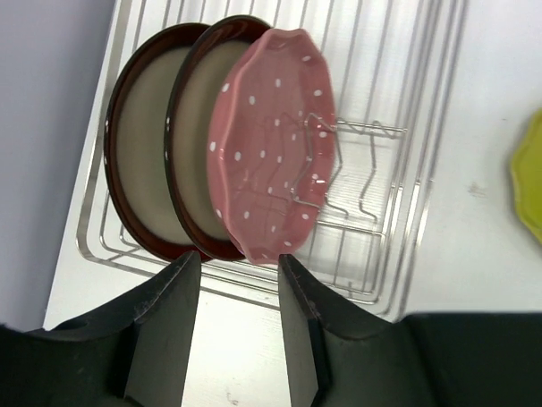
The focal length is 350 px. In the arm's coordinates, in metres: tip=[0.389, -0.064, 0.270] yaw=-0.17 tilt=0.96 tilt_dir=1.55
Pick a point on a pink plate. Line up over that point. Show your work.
Pink plate: at (278, 84)
Where the gripper would land: (294, 248)
Gap right in the image ≈ -0.001 m
Gap up in the image ≈ 0.136 m
Image right, in the arm's axes = (cos(yaw), sin(yaw)) = (cos(-0.17), sin(-0.17)) = (0.986, -0.169)
Image up, in the arm's axes = (-sin(yaw), cos(yaw)) = (0.169, 0.986)
Move = gap right × image right + gap up × image up = -0.001 × (0.986, -0.169) + 0.136 × (0.169, 0.986) = (0.022, 0.134) m
Goal = tip + move = (0.389, -0.064) + (0.022, 0.134) = (0.411, 0.070) m
Length of the move = √(0.022² + 0.134²) = 0.136 m
Lined up to begin with (within 0.02 m)? 0.136 ≥ 0.02, so no
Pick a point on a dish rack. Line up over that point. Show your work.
Dish rack: at (390, 51)
Where the gripper would land: (294, 248)
Gap right in the image ≈ 0.107 m
Gap up in the image ≈ 0.218 m
Image right, in the arm's axes = (cos(yaw), sin(yaw)) = (cos(-0.17), sin(-0.17)) = (0.986, -0.169)
Image up, in the arm's axes = (-sin(yaw), cos(yaw)) = (0.169, 0.986)
Move = gap right × image right + gap up × image up = 0.107 × (0.986, -0.169) + 0.218 × (0.169, 0.986) = (0.142, 0.197) m
Goal = tip + move = (0.389, -0.064) + (0.142, 0.197) = (0.531, 0.133) m
Length of the move = √(0.142² + 0.197²) = 0.243 m
Lined up to begin with (within 0.02 m)? 0.243 ≥ 0.02, so no
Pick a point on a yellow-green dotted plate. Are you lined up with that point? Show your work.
Yellow-green dotted plate: at (527, 160)
Where the gripper would land: (294, 248)
Gap right in the image ≈ 0.230 m
Gap up in the image ≈ 0.089 m
Image right, in the arm's axes = (cos(yaw), sin(yaw)) = (cos(-0.17), sin(-0.17)) = (0.986, -0.169)
Image up, in the arm's axes = (-sin(yaw), cos(yaw)) = (0.169, 0.986)
Move = gap right × image right + gap up × image up = 0.230 × (0.986, -0.169) + 0.089 × (0.169, 0.986) = (0.242, 0.049) m
Goal = tip + move = (0.389, -0.064) + (0.242, 0.049) = (0.631, -0.015) m
Length of the move = √(0.242² + 0.049²) = 0.247 m
Lined up (within 0.02 m)? 0.247 ≥ 0.02, so no
